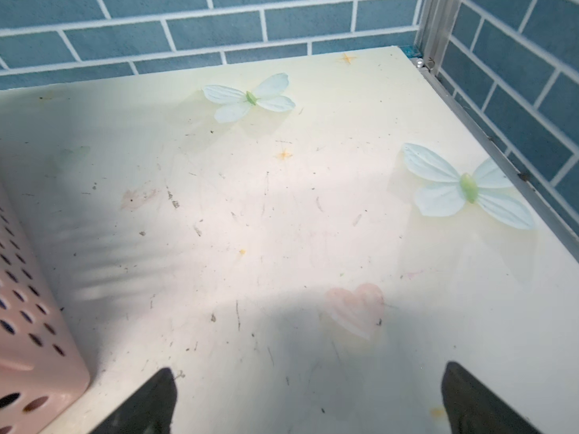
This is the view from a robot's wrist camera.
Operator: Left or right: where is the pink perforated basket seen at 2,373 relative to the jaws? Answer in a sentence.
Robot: Pretty sure it's left.
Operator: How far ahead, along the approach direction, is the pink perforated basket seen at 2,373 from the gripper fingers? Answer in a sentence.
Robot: It's 0.7cm.
